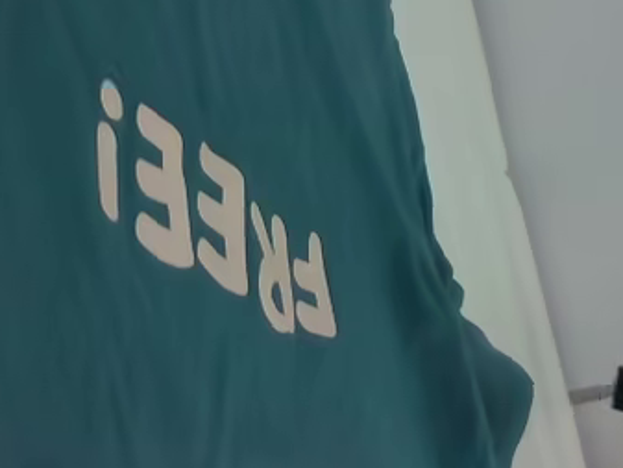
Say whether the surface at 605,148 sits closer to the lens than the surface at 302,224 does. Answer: Nope.
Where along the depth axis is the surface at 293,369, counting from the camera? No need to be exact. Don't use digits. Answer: Forty-three centimetres.
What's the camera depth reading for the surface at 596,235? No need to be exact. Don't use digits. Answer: Ninety-two centimetres.
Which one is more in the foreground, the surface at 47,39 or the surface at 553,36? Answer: The surface at 47,39.
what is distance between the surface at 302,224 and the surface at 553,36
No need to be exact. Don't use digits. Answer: Fifty-five centimetres.
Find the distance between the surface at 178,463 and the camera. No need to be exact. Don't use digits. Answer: Thirty-three centimetres.
